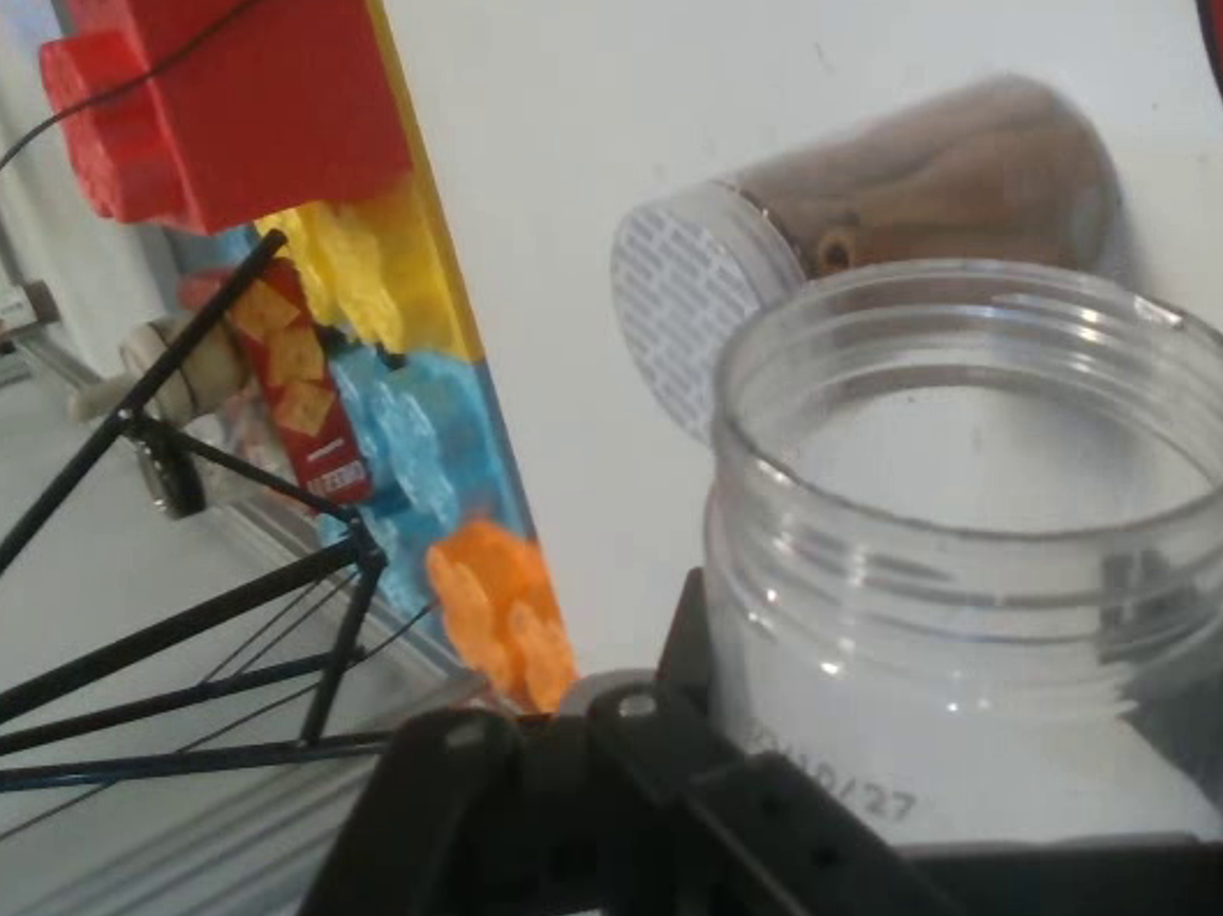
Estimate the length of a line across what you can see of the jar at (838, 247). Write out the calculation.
Physical size ≈ 13.1 cm
Edges: (626, 343), (1094, 132)
Size in the image = √((1094 − 626)² + (343 − 132)²) = 513 px
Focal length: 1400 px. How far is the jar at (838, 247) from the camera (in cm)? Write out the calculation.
Distance from the camera = focal length × physical size ÷ size in the image = 1400 × 13.1 ÷ 513 = 35.8 cm
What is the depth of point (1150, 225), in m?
0.357
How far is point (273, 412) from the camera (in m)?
1.114
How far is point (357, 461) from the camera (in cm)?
114.0
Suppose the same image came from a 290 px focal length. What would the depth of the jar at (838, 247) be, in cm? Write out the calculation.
Distance from the camera = focal length × physical size ÷ size in the image = 290 × 13.1 ÷ 513 = 7.4 cm
